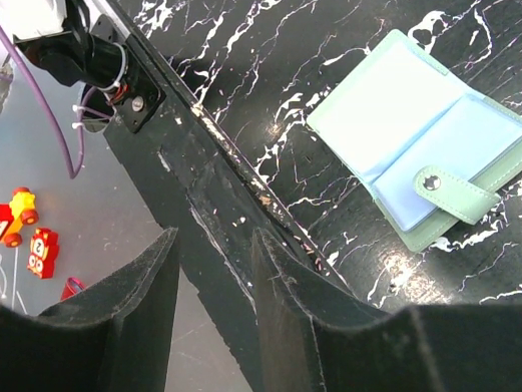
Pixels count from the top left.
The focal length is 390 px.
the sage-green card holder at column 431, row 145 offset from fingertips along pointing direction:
4.9 inches
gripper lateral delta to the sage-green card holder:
6.1 inches to the right
